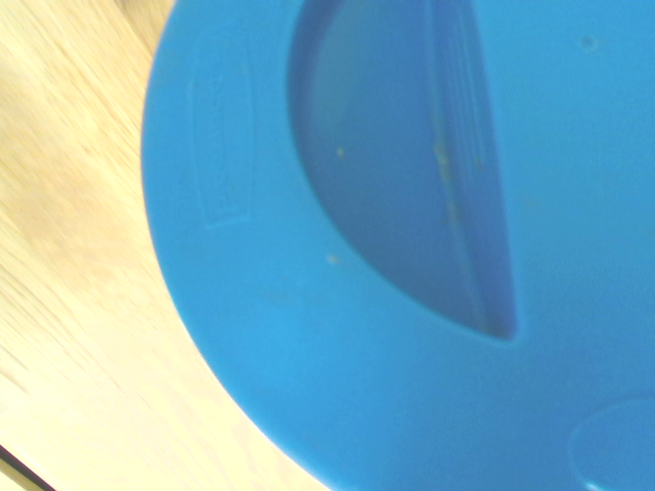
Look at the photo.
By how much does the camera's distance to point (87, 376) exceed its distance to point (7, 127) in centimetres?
approx. 7.8 centimeters
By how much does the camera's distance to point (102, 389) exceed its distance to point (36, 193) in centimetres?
approx. 6.6 centimeters
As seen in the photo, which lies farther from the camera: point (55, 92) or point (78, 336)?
point (78, 336)
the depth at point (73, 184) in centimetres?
approx. 31.1 centimeters
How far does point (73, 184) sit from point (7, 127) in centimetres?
approx. 3.9 centimeters
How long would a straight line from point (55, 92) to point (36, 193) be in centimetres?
approx. 5.4 centimeters
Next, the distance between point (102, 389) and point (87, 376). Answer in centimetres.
approx. 1.3 centimeters
